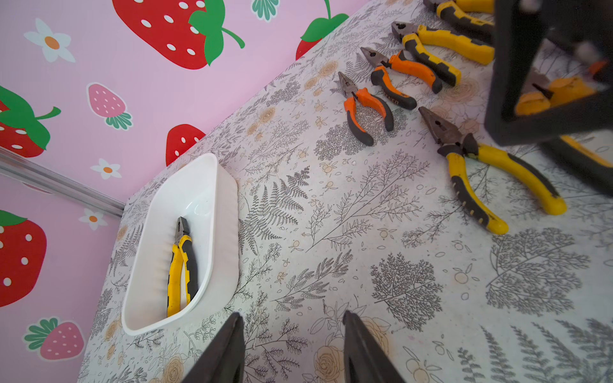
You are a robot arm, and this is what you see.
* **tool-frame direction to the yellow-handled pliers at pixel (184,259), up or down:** down
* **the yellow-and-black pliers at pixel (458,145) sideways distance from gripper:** 6 in to the right
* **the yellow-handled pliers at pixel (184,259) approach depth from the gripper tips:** 8 in
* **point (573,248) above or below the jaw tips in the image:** above
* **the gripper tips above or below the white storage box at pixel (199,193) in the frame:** below
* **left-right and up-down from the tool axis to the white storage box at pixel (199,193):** 8 in to the left and 4 in down
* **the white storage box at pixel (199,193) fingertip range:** 15 in
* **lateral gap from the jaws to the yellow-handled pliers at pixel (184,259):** 7 in to the left
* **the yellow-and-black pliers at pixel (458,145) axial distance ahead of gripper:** 6 in
